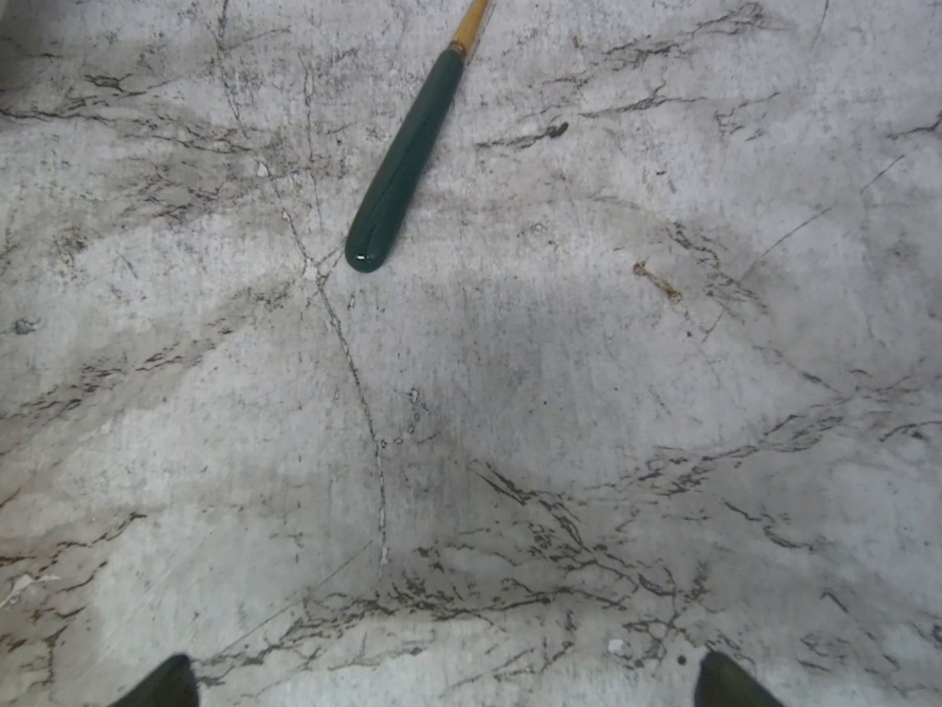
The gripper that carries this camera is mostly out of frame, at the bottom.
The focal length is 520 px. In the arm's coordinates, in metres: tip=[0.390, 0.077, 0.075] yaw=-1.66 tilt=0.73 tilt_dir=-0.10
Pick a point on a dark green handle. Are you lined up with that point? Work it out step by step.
Dark green handle: pixel (392, 190)
Going straight down, the gripper lands at: (450, 635)
Offset right in the image ≈ -0.020 m
Offset up in the image ≈ 0.134 m
Image right, in the arm's axes = (cos(yaw), sin(yaw)) = (cos(-1.66), sin(-1.66)) = (-0.089, -0.996)
Image up, in the arm's axes = (-sin(yaw), cos(yaw)) = (0.996, -0.089)
Move = offset right · image right + offset up · image up = -0.020 · (-0.089, -0.996) + 0.134 · (0.996, -0.089) = (0.135, 0.008) m
New position = tip + move = (0.390, 0.077) + (0.135, 0.008) = (0.525, 0.085) m
Distance to move = √(0.135² + 0.008²) = 0.135 m
Lined up (within 0.02 m)? 0.135 ≥ 0.02, so no
